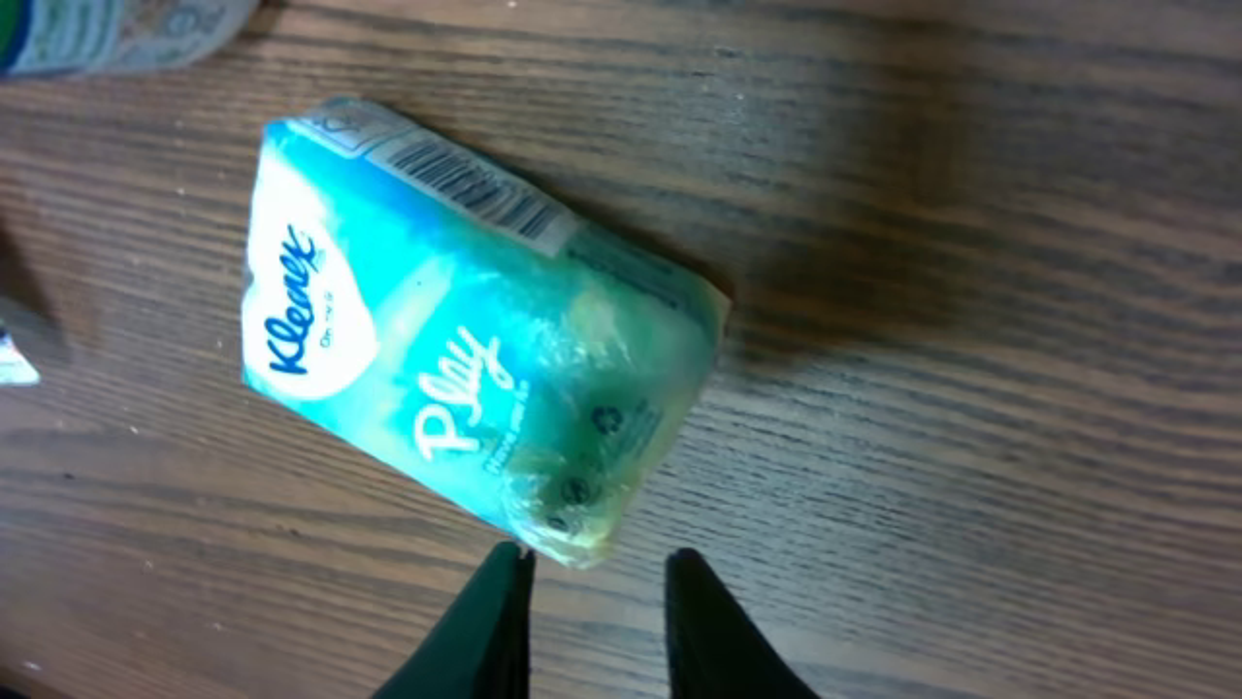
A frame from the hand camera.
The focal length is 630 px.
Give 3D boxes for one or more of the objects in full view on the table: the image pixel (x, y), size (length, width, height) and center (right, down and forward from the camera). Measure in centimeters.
- turquoise tissue packet: [435, 311], [7.3, 4.9, 3.0], [-2.5, -0.3, 10.7] cm

